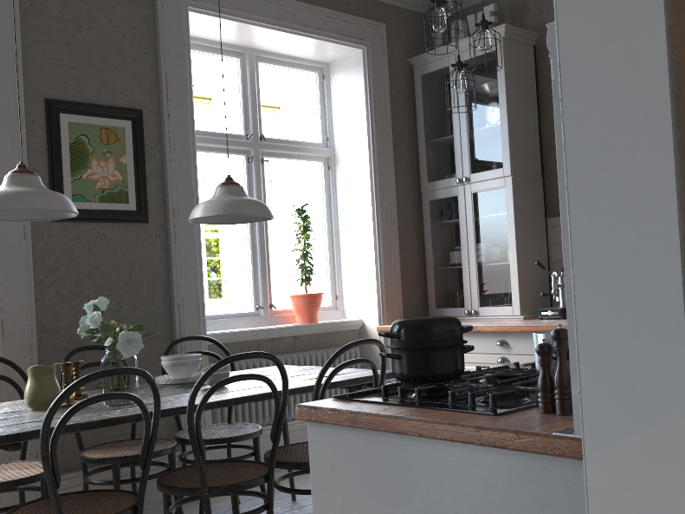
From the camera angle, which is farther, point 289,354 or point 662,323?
point 289,354

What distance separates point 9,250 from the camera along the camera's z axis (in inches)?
145

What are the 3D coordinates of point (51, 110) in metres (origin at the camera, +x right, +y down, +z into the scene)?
(-1.45, -0.73, 3.89)

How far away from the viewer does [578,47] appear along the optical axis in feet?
3.74

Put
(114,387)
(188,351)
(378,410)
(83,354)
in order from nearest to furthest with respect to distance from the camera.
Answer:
(378,410)
(114,387)
(83,354)
(188,351)

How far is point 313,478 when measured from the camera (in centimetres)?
173

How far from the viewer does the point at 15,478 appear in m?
3.07

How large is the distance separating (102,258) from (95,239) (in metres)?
0.10

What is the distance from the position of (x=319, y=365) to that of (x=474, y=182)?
1.60 meters

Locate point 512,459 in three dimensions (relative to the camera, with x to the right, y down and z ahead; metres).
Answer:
(0.29, 0.35, 1.31)

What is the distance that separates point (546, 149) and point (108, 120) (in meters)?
2.84

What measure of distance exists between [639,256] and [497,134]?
4078 millimetres

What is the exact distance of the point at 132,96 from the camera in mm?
4199

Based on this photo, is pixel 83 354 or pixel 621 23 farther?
pixel 83 354

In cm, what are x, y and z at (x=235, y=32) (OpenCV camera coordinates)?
(-67, -140, 486)

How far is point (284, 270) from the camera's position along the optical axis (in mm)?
9674

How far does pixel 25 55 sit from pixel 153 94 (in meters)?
0.69

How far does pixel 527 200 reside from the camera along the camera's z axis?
16.5 ft

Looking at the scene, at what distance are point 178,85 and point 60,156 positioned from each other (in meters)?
0.82

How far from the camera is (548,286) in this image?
5.11m

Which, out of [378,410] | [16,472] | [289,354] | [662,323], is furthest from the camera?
[289,354]

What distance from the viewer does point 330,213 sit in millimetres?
5565

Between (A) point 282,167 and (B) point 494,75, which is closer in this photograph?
(B) point 494,75
